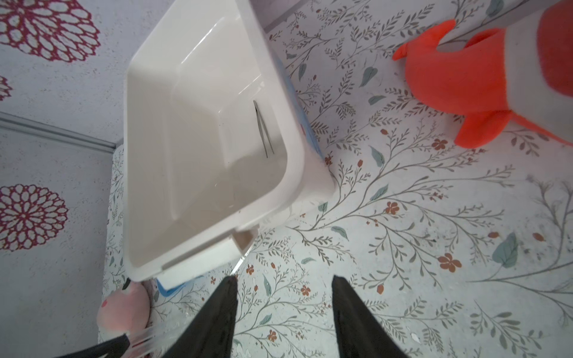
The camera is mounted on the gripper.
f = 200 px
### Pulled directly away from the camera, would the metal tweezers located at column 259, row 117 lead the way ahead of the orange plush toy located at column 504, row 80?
Yes

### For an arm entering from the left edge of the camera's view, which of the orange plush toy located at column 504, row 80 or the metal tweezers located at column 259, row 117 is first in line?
The metal tweezers

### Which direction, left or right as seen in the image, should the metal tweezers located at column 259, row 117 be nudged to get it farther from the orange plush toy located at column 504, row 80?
Left

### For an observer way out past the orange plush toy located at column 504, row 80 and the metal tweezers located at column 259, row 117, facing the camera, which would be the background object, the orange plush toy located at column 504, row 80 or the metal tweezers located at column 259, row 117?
The orange plush toy

